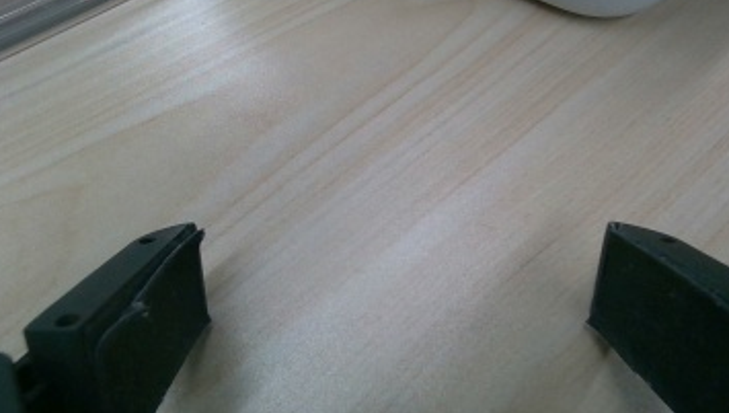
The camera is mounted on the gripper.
the surface at [658, 114] depth beyond the surface at [502, 274] (millimeters)	24
the surface at [619, 122] depth beyond the surface at [111, 391] (millimeters)	68
the surface at [547, 95] depth beyond the surface at [64, 259] (millimeters)	28
the surface at [144, 122] camera distance (millimeters)	123
